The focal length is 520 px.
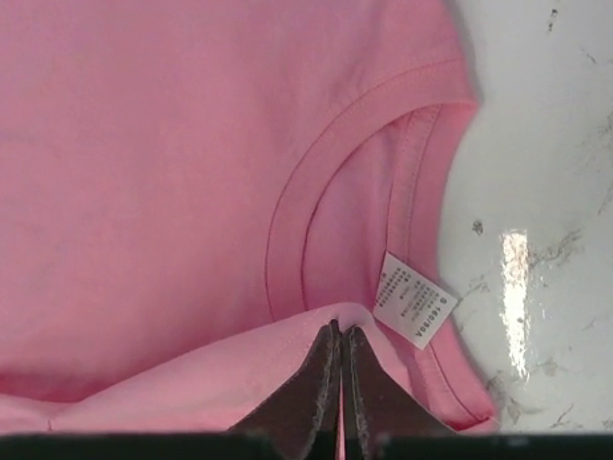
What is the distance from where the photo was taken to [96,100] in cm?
28.7

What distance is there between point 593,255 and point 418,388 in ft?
0.351

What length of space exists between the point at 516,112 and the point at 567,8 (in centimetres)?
4.7

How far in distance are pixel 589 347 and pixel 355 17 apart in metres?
0.191

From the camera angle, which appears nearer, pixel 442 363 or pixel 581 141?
pixel 581 141

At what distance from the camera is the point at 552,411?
24.3 centimetres

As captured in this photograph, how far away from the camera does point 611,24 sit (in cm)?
21.7

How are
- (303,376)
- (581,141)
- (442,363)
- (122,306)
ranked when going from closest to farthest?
(303,376) < (581,141) < (442,363) < (122,306)

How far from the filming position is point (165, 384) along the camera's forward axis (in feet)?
0.942

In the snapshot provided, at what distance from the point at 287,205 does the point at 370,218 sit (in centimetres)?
4.2

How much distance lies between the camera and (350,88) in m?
0.250

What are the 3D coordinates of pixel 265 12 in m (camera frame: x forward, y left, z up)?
(0.257, 0.019, 0.103)

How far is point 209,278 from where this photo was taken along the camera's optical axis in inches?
11.12

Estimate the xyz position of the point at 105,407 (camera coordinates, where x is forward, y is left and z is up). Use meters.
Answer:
(0.299, 0.114, -0.102)

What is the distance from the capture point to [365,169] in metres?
0.253

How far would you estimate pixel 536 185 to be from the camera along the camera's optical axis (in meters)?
0.233

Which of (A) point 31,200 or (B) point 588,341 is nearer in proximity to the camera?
(B) point 588,341

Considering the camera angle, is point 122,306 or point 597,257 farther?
point 122,306

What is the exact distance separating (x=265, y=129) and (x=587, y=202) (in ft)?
0.512

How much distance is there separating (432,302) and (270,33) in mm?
152

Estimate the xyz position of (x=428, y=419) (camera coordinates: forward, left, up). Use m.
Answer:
(0.081, -0.020, -0.031)

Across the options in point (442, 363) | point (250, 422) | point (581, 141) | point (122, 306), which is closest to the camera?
point (250, 422)

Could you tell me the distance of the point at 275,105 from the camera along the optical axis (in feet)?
0.856
